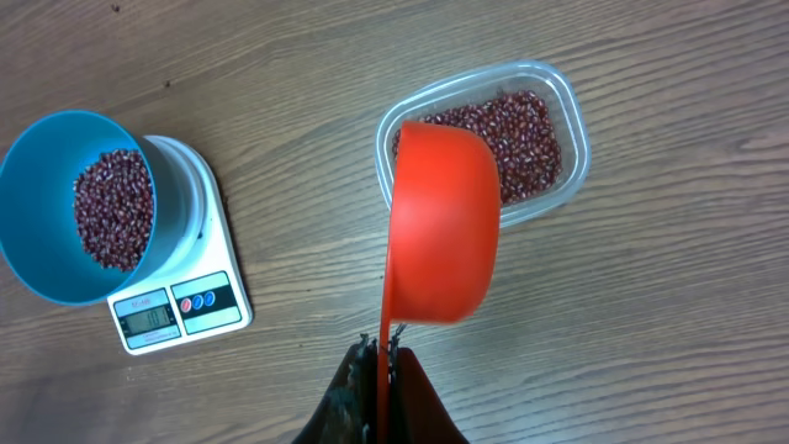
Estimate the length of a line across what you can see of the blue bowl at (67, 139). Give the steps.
Physical size ≈ 16.3 cm
Edges: (40, 119), (126, 285)
Size in the image = sqrt((126 - 40)^2 + (285 - 119)^2) = 187 px
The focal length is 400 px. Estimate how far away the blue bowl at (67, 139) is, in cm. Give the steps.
Depth = focal length * physical size / size in the image = 400 * 16.3 / 187 = 34.9 cm
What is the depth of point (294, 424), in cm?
41.1
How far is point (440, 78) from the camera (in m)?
0.386
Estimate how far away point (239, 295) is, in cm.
40.2
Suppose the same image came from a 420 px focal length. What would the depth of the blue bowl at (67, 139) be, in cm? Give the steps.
Depth = focal length * physical size / size in the image = 420 * 16.3 / 187 = 36.6 cm
